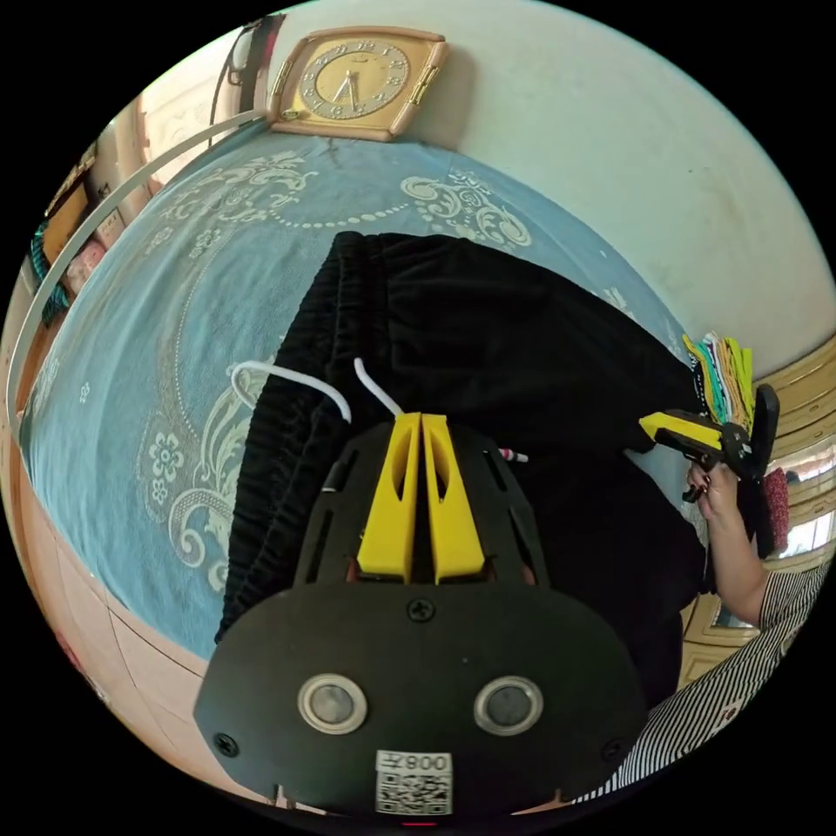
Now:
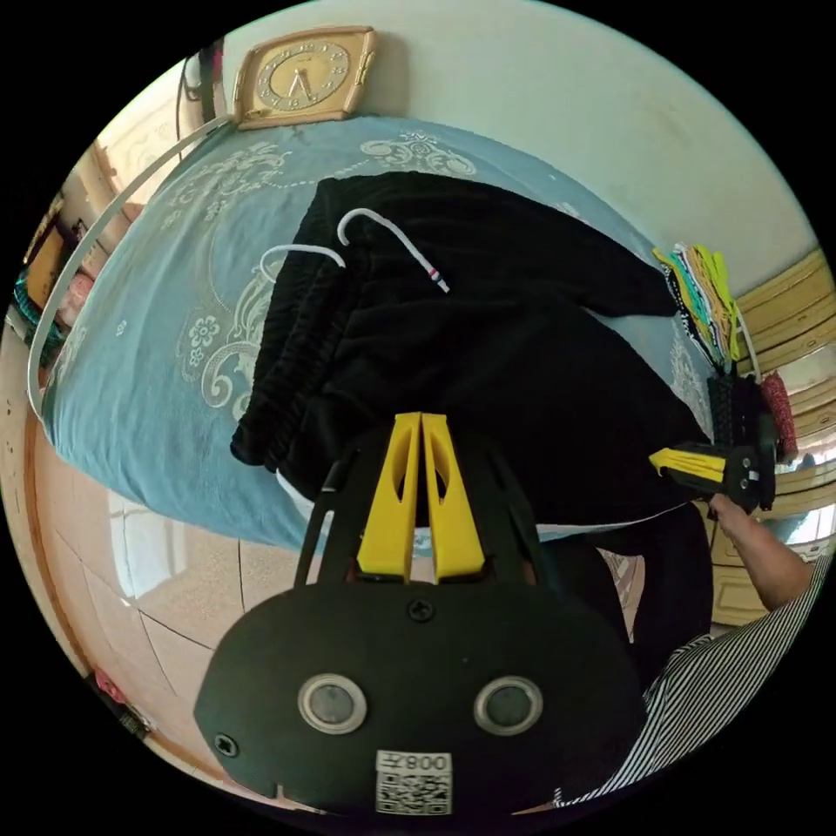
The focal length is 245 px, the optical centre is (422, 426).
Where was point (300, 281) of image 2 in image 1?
[287, 425]
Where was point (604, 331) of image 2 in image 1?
[639, 480]
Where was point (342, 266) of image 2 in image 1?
[345, 415]
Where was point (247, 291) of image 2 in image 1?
[218, 409]
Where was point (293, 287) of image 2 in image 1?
[277, 430]
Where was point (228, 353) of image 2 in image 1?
[196, 503]
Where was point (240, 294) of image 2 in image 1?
[209, 412]
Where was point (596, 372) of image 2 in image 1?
[619, 536]
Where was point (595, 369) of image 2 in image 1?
[619, 533]
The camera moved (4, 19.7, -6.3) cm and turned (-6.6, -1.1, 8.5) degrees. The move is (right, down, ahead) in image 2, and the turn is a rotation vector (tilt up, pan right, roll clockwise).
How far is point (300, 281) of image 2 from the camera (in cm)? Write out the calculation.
Same point in image 1: (287, 425)
Lens distortion: too large to triangulate
Estimated depth: about 28.4 cm
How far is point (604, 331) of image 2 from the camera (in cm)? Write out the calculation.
Same point in image 1: (639, 480)
Lens distortion: too large to triangulate
Estimated depth: about 40.3 cm
